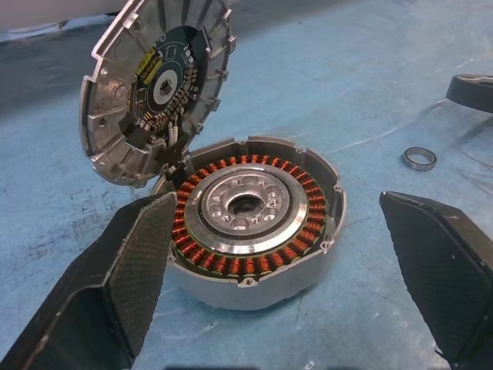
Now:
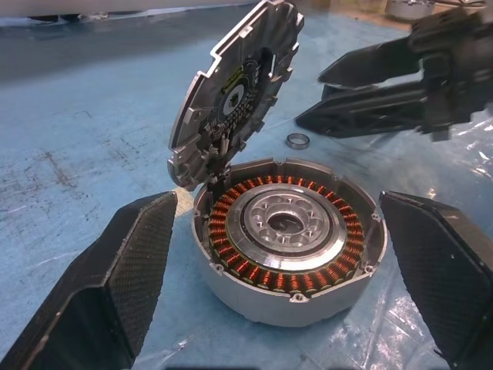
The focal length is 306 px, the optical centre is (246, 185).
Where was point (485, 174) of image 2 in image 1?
out of view
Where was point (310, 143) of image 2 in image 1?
[437, 162]
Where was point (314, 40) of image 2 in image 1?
[417, 14]
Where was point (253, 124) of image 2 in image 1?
moved
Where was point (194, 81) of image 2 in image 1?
moved
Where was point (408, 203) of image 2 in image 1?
on the gripper
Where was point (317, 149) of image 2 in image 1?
[445, 169]
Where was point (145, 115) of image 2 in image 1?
[224, 125]
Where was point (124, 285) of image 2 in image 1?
on the gripper
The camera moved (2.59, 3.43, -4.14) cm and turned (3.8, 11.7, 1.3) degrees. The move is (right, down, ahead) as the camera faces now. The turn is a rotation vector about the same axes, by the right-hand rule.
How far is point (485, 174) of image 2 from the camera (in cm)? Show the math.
In image 1: out of view, so can't triangulate
Depth by eye ~ 23.6 cm
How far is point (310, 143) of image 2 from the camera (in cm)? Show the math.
In image 1: (437, 162)
Lens distortion: small
Without the rotation = (437, 162) rotated by (-3.8, -11.7, -1.3) degrees = (358, 180)
Parallax in x = 358 - 310 = 48 px
Pixels from centre = 358 - 246 = 112 px
Depth = (focal length * move right - pixels from centre * move ahead) / parallax = (306 * 2.59 - 112 * (-4.14)) / 48 = (792.54 - (-463.68)) / 48 = 1256.22 / 48 = 26.2 cm
